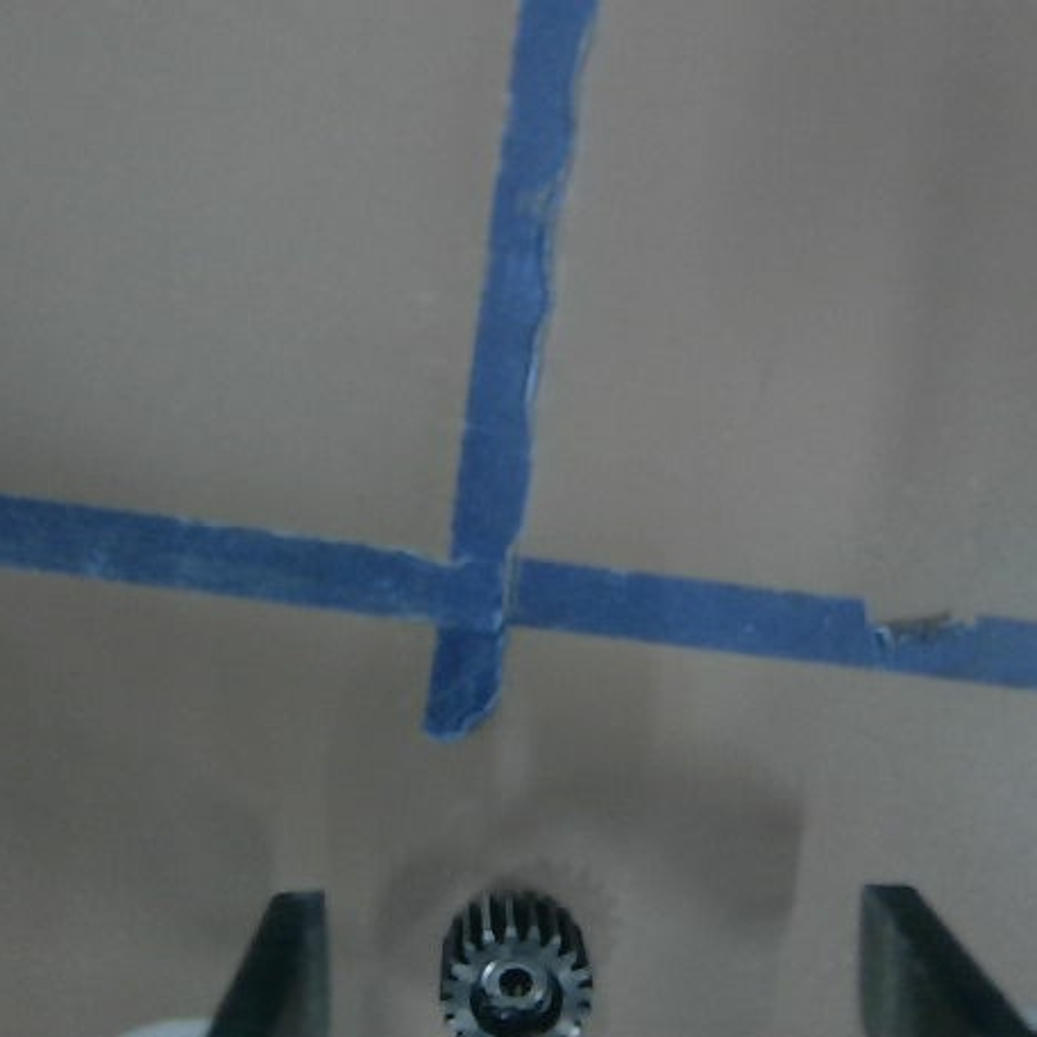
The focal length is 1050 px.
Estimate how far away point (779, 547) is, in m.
0.147
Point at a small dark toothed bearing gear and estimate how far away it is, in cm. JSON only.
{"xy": [513, 958], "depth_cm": 14.8}
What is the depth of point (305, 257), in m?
0.138
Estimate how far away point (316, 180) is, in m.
0.137
